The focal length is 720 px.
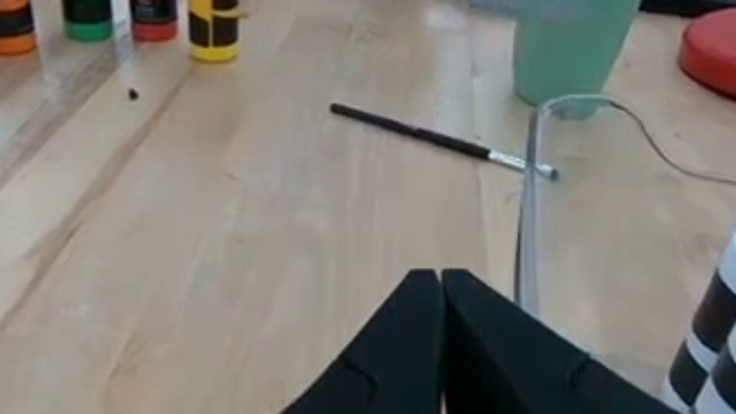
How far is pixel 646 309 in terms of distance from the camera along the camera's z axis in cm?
32.5

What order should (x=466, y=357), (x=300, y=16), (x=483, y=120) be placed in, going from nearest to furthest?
(x=466, y=357) → (x=483, y=120) → (x=300, y=16)

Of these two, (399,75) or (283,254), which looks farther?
(399,75)

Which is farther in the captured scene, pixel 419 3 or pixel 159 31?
pixel 419 3

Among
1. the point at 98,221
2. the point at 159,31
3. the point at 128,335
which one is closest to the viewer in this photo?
the point at 128,335

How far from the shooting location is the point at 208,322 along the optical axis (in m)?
0.291

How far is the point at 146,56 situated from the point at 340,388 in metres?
0.461

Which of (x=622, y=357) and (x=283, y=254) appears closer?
(x=622, y=357)

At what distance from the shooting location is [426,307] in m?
0.090

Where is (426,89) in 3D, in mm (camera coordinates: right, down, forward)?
(40, -81, 490)

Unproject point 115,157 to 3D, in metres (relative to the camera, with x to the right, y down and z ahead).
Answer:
(-0.135, -0.027, 0.383)

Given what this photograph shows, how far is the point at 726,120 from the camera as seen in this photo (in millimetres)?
498

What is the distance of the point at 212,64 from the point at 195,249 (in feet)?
0.662

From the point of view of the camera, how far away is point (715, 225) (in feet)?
1.271

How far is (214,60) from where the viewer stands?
485 millimetres

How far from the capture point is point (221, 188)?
1.207 ft

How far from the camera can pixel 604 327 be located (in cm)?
31.2

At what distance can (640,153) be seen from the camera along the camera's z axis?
446mm

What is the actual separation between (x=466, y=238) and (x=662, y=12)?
0.459m

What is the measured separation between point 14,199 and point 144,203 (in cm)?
6.1

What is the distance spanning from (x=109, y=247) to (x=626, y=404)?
0.955 feet

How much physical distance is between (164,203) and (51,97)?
0.440 ft

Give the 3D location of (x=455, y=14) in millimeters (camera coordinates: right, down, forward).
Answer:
(77, -170, 625)
